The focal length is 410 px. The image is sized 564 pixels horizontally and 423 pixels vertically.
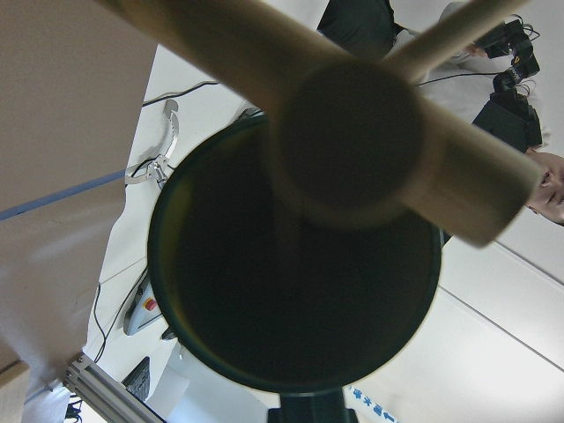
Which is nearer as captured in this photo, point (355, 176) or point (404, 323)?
point (355, 176)

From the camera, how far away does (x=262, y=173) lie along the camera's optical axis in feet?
0.491

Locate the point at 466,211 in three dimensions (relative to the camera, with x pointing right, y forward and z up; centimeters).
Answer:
(4.8, 10.7, 0.1)

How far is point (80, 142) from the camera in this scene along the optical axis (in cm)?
39.3

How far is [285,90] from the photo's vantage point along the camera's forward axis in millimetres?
117

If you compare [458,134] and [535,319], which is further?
[535,319]

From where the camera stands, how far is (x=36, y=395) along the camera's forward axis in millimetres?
629

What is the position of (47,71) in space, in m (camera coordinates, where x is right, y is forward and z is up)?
(-0.181, 0.315, 0.110)

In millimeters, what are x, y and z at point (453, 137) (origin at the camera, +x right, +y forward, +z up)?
(45, 107, 20)

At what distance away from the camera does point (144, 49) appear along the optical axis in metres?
0.393

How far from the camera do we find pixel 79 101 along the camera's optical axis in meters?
0.362

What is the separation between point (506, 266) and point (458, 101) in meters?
1.340

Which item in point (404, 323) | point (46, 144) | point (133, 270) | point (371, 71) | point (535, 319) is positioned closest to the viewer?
point (371, 71)

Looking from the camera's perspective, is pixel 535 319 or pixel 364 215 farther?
pixel 535 319

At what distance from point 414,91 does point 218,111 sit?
76.4 centimetres

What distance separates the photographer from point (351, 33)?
3.682 feet

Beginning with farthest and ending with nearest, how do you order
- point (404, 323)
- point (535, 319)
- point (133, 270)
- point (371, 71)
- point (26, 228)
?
point (535, 319) → point (133, 270) → point (26, 228) → point (404, 323) → point (371, 71)

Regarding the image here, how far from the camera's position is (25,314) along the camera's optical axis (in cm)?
48.1

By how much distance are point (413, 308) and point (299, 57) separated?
3.28 inches

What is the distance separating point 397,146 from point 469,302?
2590mm

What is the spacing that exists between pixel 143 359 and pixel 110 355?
12.73 inches

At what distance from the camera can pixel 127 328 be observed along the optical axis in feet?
3.408

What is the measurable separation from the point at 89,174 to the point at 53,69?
0.450 ft
